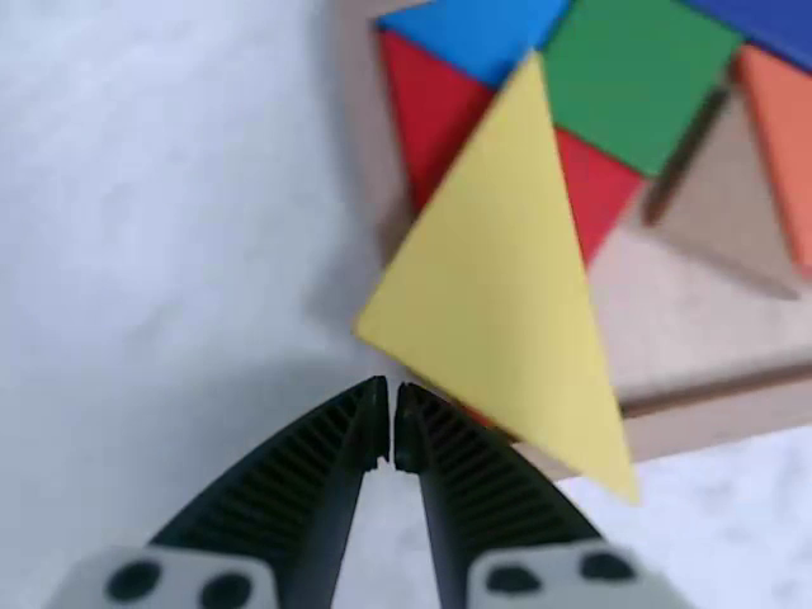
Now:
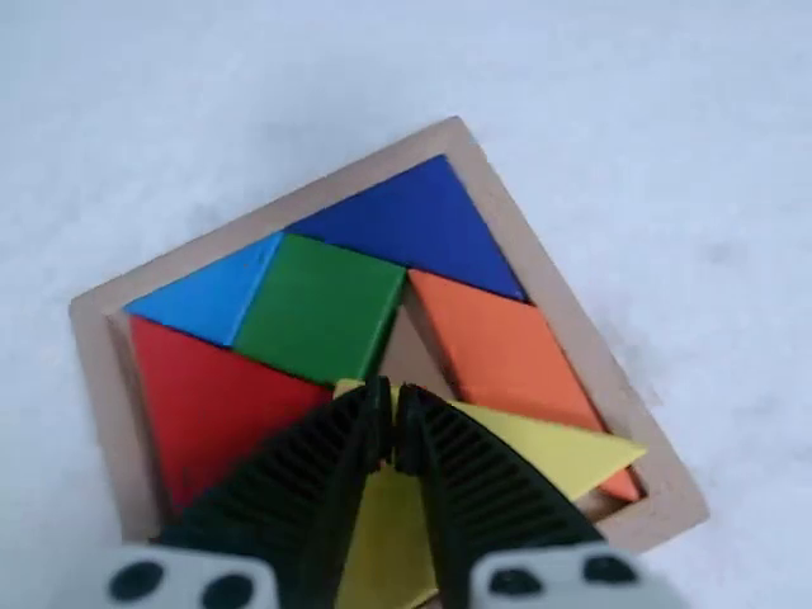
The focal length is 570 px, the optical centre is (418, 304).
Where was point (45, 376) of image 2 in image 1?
[269, 80]
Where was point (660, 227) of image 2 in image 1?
out of view
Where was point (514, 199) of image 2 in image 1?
out of view
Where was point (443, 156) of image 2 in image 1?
out of view
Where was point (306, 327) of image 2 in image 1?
[603, 91]
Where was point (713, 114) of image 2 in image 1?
out of view
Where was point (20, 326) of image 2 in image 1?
[242, 10]
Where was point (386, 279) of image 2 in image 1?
[716, 52]
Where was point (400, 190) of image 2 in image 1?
out of view
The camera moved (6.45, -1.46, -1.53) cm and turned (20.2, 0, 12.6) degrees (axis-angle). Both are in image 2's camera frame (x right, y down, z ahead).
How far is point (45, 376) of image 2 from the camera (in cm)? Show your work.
In image 1: (269, 80)
Lens distortion: small
With the camera's turn undone = (269, 80) rotated by (-20.2, 0, -12.6) degrees = (257, 325)
Disparity in x = 257 - 45 = 212 px
Pixels from centre = 257 - 418 = -161 px
Depth = (focal length * move right - pixels from centre * move ahead) / disparity = (570 * 6.45 - (-161) * (-1.53)) / 212 = (3676.5 - 246.33) / 212 = 3430.17 / 212 = 16.2 cm
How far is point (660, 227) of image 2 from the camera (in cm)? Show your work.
In image 1: out of view, so can't triangulate
Depth: about 15.9 cm
